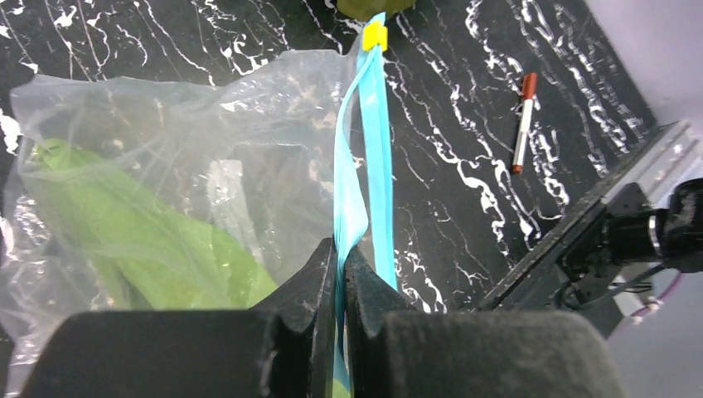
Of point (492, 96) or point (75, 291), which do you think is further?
point (492, 96)

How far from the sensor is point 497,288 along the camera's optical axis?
38.5cm

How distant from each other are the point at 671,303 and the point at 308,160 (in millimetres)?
530

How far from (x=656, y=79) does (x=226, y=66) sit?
0.648m

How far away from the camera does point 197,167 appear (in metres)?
0.298

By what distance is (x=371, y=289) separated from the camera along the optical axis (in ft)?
0.297

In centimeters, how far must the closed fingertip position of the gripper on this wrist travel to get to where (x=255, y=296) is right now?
17.0

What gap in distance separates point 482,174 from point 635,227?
187 mm

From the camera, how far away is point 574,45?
516 millimetres

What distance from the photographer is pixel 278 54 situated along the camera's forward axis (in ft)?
1.131

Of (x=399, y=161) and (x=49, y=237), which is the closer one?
(x=49, y=237)

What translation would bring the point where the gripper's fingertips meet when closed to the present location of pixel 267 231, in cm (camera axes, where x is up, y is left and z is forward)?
(-0.6, 6.4, 15.5)

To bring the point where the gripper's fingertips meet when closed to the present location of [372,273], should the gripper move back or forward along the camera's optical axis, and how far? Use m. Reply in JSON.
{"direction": "back", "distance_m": 0.046}

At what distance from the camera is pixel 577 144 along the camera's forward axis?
0.476 meters

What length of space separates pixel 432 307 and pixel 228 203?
0.709ft

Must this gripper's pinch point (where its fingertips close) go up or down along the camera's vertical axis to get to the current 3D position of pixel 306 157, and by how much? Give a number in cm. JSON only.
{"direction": "up", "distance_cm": 5.9}

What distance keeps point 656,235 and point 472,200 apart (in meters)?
0.202

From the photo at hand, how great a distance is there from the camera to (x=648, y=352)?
0.448 meters

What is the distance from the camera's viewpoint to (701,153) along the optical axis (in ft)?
1.869

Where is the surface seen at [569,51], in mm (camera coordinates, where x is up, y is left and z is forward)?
(217, -323, 509)

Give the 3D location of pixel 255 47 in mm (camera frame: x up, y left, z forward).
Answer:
(146, 84, 337)

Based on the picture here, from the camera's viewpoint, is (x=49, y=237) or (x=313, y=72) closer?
(x=49, y=237)

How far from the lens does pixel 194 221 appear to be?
0.288m

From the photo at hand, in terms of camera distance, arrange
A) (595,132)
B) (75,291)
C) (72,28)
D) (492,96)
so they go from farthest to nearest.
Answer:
(595,132) > (492,96) > (72,28) > (75,291)

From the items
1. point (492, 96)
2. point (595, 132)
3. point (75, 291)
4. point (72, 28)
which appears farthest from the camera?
point (595, 132)

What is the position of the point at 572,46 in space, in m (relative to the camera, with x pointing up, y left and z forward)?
(0.226, -0.330, 0.513)

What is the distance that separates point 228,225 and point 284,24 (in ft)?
0.678
